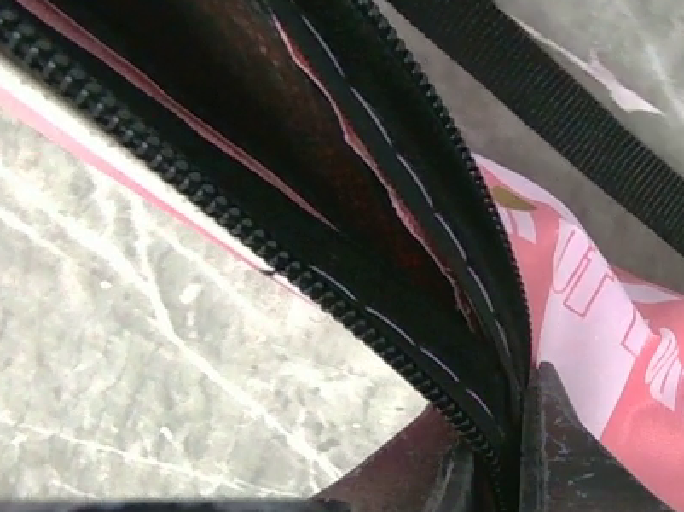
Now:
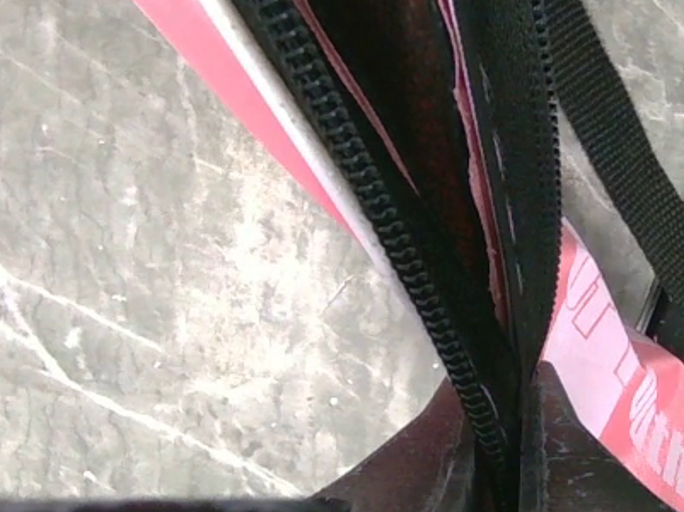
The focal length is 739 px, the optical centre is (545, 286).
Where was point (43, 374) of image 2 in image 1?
[151, 322]
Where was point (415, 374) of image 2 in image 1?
hidden
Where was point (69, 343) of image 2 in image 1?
[184, 298]
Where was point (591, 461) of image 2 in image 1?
on the gripper
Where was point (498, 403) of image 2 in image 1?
on the gripper
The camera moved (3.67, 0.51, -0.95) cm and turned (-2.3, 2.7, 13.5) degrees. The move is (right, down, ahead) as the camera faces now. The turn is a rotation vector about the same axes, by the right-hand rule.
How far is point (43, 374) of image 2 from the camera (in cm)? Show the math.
In image 1: (151, 322)
Lens distortion: too large to triangulate
Depth by eye ≈ 27.7 cm
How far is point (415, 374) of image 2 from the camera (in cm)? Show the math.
In image 1: hidden, so can't triangulate
Depth by eye ≈ 31.2 cm
